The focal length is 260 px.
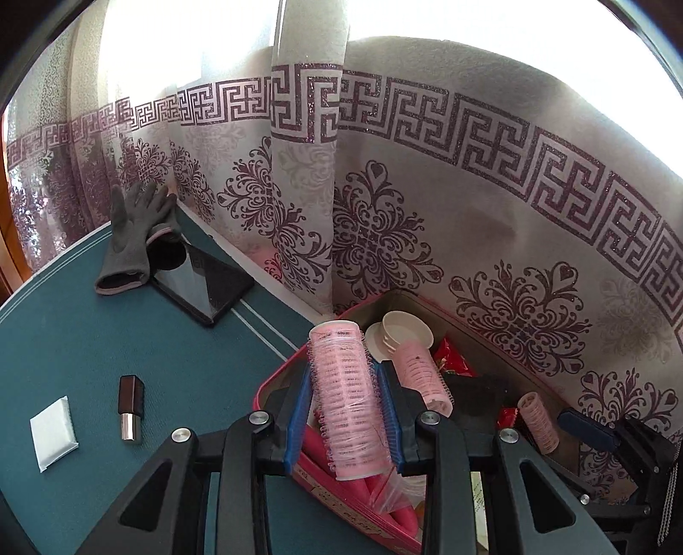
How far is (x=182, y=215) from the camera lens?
1.152 feet

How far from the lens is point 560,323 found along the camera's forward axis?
14.9cm

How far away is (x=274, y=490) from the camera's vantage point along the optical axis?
0.148 meters

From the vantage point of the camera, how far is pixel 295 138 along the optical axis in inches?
5.05

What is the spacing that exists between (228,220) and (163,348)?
0.571ft

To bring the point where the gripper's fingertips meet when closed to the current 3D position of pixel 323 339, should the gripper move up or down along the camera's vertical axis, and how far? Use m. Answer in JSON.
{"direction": "up", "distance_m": 0.018}

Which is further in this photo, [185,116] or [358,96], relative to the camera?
[185,116]

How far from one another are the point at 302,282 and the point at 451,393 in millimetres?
161

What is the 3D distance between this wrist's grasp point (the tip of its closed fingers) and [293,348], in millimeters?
112

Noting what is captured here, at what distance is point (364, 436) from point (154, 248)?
329 mm

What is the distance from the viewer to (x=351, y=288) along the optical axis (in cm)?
28.7

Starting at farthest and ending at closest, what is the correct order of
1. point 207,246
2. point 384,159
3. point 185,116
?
point 207,246, point 185,116, point 384,159

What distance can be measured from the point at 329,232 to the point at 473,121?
12.9 centimetres

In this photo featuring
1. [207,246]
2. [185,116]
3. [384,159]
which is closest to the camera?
[384,159]

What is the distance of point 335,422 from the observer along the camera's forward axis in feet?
0.320

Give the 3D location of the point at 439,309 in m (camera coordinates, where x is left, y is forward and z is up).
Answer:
(-0.086, 0.232, -0.008)

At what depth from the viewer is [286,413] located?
7.8cm

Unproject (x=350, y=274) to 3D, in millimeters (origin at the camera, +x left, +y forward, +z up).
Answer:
(-5, 276, 27)

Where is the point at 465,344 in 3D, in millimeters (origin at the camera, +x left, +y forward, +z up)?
(-113, 229, -42)

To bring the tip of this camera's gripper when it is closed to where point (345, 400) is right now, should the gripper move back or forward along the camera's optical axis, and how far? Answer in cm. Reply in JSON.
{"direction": "back", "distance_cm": 3.0}

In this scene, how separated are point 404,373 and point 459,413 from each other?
0.166ft

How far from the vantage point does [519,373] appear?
0.202 m

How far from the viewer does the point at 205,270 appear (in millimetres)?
273

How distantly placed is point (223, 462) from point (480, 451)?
0.245ft

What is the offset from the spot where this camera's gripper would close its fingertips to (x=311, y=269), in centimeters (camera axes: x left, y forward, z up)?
(2.8, 8.4, 6.0)

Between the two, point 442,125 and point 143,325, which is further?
point 143,325

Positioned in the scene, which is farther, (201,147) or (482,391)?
(201,147)
